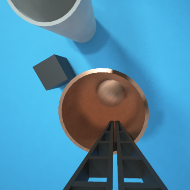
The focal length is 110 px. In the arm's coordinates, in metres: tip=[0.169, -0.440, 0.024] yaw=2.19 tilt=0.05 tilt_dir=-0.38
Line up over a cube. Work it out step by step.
Cube: pixel (54, 72)
Where the gripper would land: (116, 105)
Gap right in the picture ≈ -0.087 m
Gap up in the picture ≈ 0.057 m
Picture right, in the arm's axes = (cos(yaw), sin(yaw)) = (cos(2.19), sin(2.19)) = (-0.580, 0.814)
Picture up, in the arm's axes = (-sin(yaw), cos(yaw)) = (-0.814, -0.580)
Move = gap right * picture right + gap up * picture up = -0.087 * (-0.580, 0.814) + 0.057 * (-0.814, -0.580) = (0.004, -0.104) m
Goal = tip + move = (0.169, -0.440) + (0.004, -0.104) = (0.173, -0.544) m
Length of the move = sqrt(0.004^2 + (-0.104)^2) = 0.104 m
Lined up before moving (within 0.02 m)? 0.104 >= 0.02, so no
